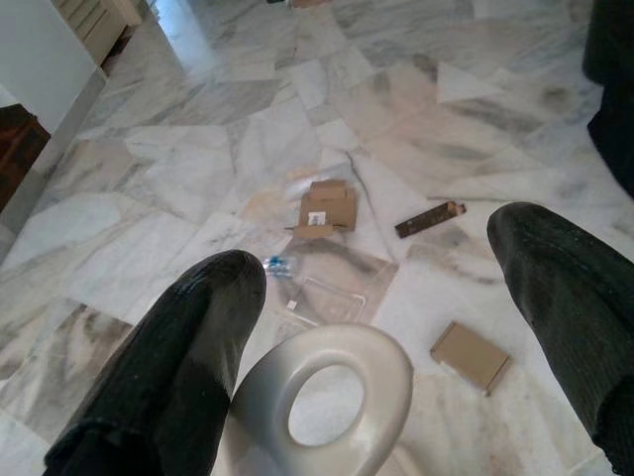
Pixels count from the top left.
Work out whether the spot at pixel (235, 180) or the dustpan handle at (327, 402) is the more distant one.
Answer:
The spot at pixel (235, 180).
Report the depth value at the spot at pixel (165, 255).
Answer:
Approx. 114.0 cm.
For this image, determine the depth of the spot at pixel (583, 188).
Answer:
Approx. 92.9 cm.
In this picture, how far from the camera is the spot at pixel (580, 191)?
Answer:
Approx. 92.8 cm.
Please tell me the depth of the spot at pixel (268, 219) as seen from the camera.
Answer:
Approx. 112.4 cm.
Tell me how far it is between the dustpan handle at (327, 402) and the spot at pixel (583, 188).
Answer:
Approx. 75.3 cm.
